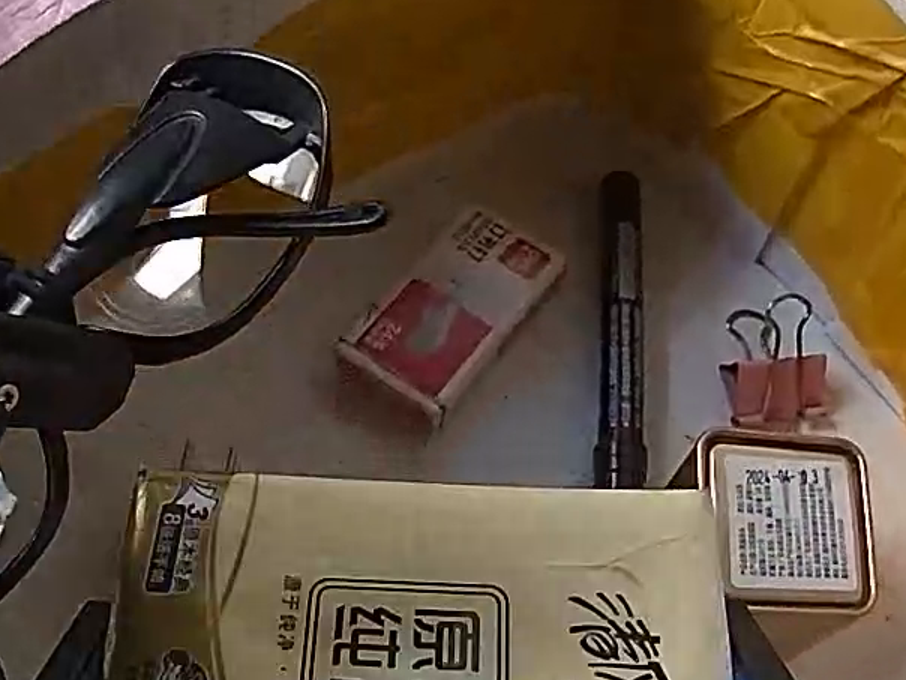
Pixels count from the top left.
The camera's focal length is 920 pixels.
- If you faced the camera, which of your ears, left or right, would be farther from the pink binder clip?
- Right
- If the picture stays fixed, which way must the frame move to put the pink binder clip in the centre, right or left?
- Right
